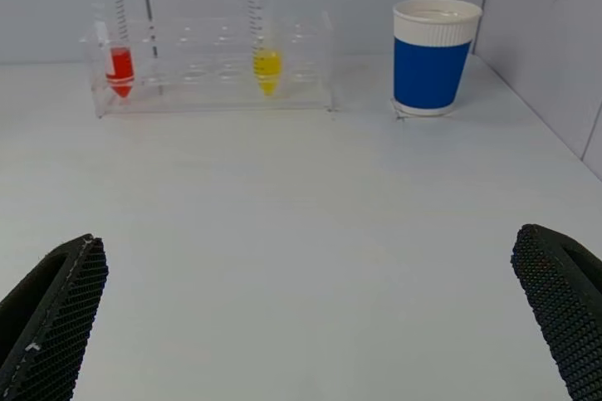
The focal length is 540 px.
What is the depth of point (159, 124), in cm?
51.4
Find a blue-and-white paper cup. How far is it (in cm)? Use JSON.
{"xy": [435, 22], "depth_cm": 44.8}
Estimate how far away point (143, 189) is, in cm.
41.8
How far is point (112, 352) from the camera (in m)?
0.286
